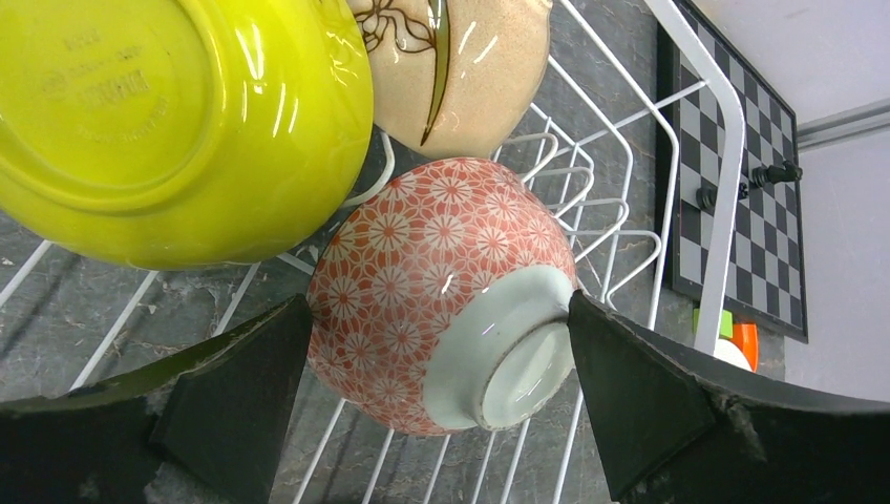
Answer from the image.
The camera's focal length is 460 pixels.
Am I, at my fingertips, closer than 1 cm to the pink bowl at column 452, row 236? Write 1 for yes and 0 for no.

0

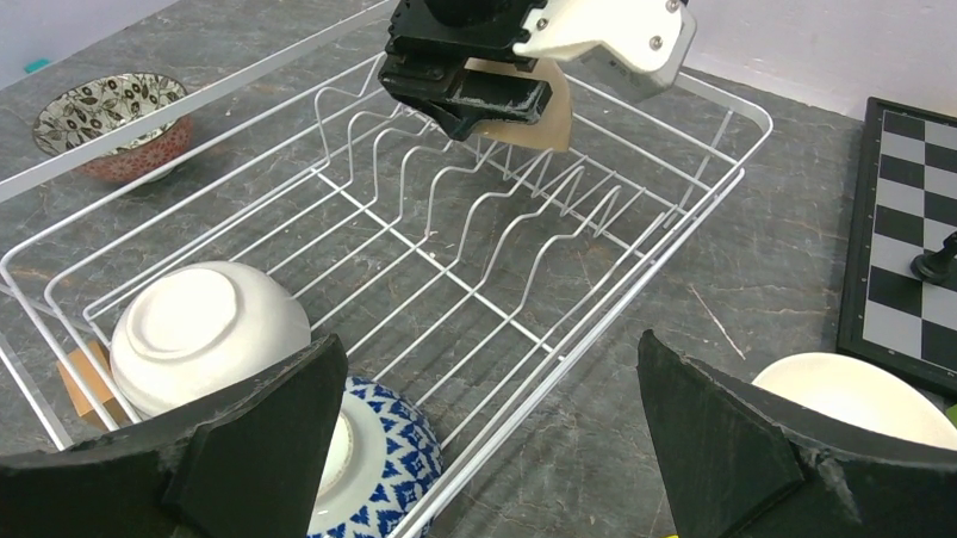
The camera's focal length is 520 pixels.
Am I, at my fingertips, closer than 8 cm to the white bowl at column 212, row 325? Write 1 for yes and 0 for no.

0

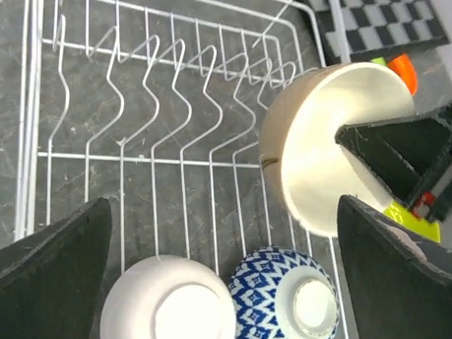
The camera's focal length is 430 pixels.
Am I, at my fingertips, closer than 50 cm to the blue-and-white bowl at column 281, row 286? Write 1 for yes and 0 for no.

1

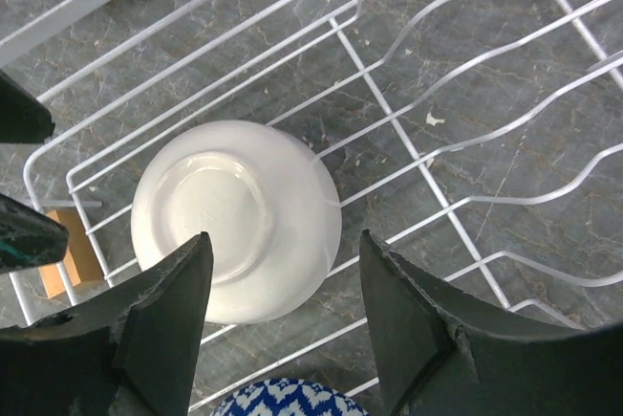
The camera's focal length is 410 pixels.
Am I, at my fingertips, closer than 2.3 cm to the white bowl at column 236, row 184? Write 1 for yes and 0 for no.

0

